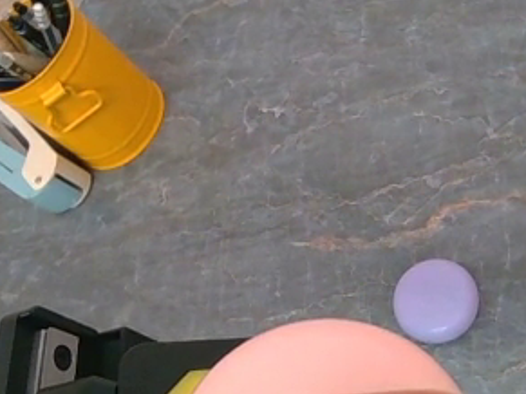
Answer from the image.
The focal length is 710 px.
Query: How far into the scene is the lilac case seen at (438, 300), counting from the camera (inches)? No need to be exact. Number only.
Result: 16
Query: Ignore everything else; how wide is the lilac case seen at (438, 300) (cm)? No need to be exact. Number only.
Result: 5
